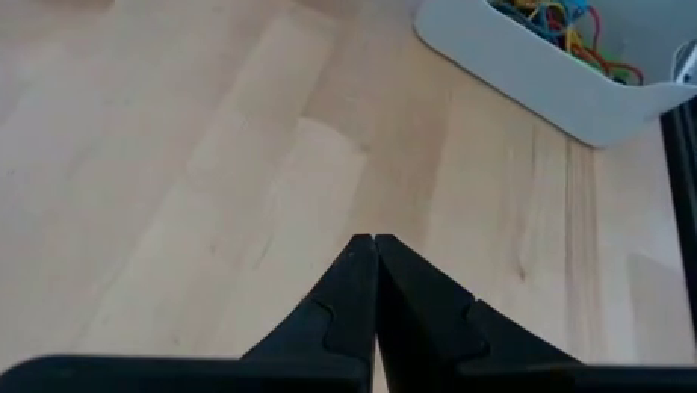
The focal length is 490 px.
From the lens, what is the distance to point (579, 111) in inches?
14.11

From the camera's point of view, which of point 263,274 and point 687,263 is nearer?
point 263,274

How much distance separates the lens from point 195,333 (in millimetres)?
223

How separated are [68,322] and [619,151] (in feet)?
1.281

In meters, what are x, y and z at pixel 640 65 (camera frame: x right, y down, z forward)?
(0.244, -0.110, 0.421)

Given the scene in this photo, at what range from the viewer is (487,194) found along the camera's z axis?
32.5 cm

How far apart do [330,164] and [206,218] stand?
82 mm

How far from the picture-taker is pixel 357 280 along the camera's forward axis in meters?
0.082

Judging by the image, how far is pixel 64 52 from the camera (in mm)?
269

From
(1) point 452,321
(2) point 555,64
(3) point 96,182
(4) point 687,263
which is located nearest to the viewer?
(1) point 452,321

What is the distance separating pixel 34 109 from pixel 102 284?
106 mm

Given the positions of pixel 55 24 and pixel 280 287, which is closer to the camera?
pixel 280 287

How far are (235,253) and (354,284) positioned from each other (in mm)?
179

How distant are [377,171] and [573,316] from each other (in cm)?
14.3

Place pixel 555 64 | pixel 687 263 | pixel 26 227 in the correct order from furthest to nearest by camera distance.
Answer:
pixel 687 263 > pixel 555 64 > pixel 26 227

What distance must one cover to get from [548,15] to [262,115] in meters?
0.242

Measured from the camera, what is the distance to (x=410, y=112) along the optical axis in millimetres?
337

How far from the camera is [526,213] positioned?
1.076ft

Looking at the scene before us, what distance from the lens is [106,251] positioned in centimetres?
22.6

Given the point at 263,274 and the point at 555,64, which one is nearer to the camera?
the point at 263,274

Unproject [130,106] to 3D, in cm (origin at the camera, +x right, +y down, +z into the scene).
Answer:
(-12.4, -5.1, 26.7)

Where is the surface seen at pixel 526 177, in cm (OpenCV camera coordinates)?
(12.2, -1.3, 34.4)

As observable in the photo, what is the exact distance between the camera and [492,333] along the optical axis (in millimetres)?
65
